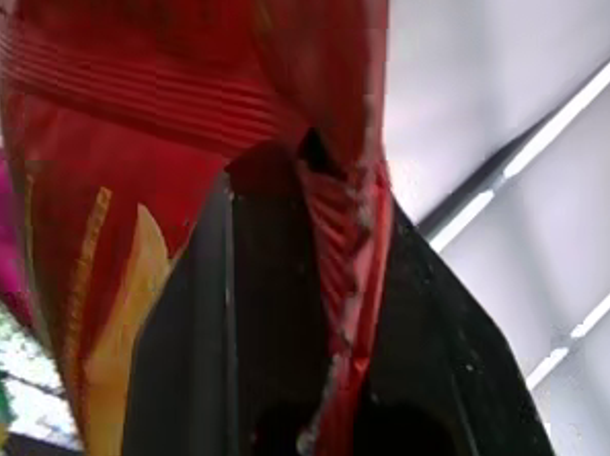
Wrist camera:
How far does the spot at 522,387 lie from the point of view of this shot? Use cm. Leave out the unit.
7.3
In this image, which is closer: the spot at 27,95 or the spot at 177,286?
spot at 177,286
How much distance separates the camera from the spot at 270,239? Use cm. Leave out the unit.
7.3
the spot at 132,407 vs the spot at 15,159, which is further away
spot at 15,159
